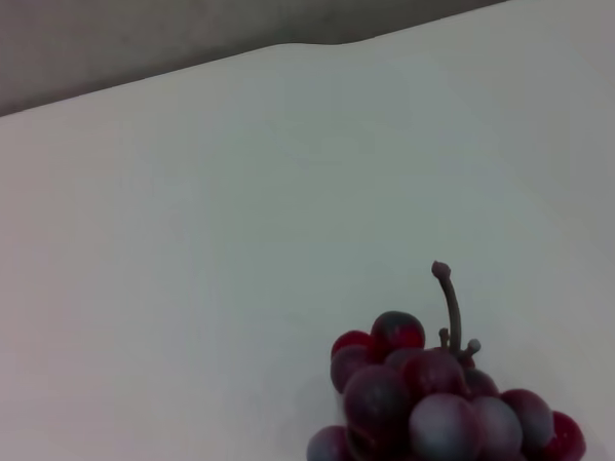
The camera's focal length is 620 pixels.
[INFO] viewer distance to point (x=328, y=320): 298 mm
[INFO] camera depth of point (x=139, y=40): 414 mm
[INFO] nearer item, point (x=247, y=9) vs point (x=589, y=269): Point (x=589, y=269)
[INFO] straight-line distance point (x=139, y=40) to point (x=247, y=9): 75 mm
